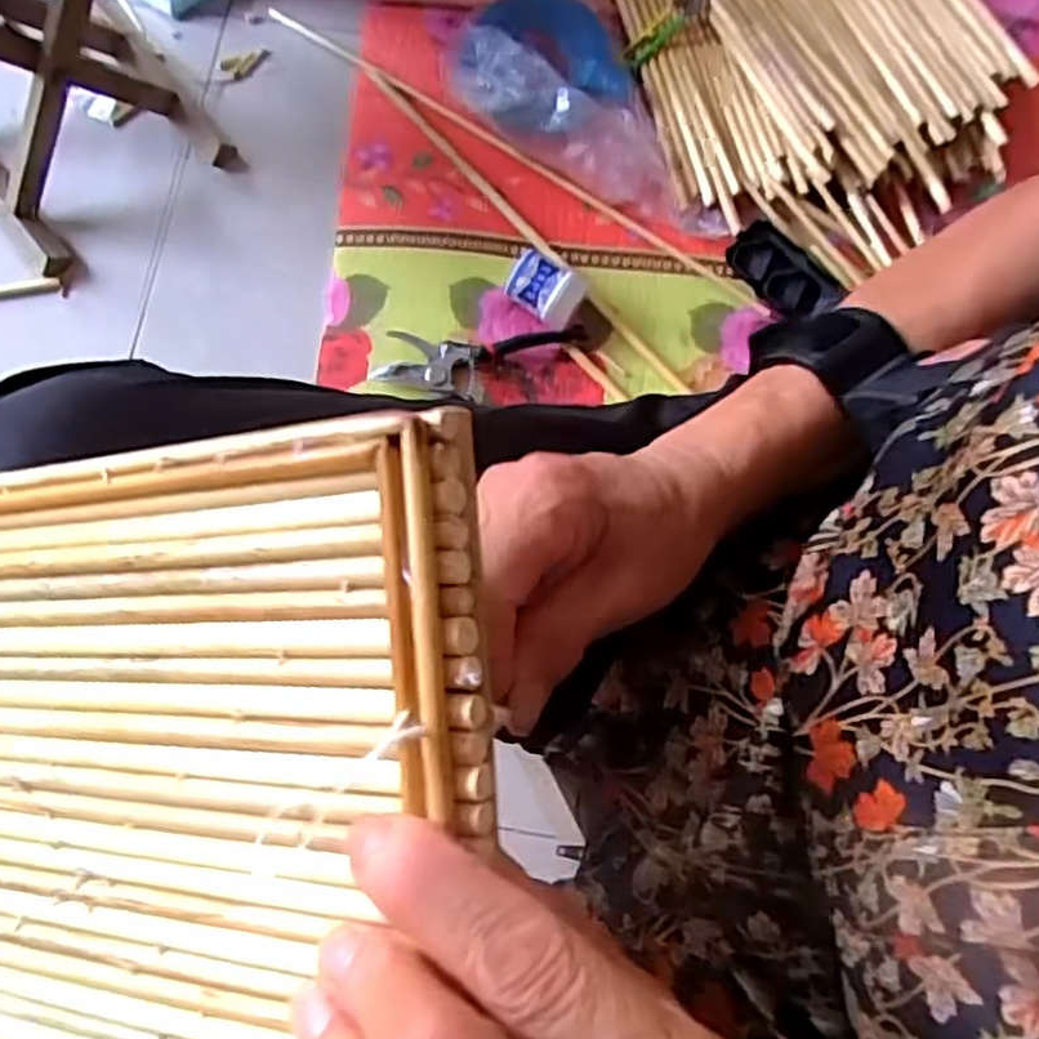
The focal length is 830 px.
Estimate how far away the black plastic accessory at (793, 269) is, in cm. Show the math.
Edges: (740, 231), (819, 311)
Real span ~ 10.5 cm
Span in the image = sqrt((819 - 740)**2 + (311 - 231)**2) = 112 px
Depth = focal length * real span / span in the image = 830 * 10.5 / 112 = 77.8 cm
